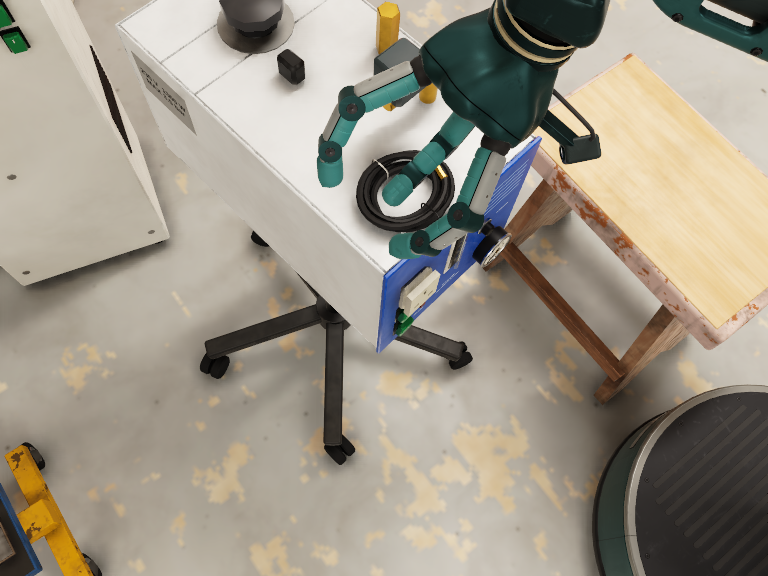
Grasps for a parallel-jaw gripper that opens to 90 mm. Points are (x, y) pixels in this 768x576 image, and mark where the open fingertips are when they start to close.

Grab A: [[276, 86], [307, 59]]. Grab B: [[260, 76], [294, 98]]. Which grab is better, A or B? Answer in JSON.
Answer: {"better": "A", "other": "misses"}

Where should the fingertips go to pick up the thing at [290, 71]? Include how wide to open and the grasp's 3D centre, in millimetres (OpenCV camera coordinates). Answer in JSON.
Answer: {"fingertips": [[277, 83], [306, 62]], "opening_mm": 42, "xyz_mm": [-103, -240, 788]}

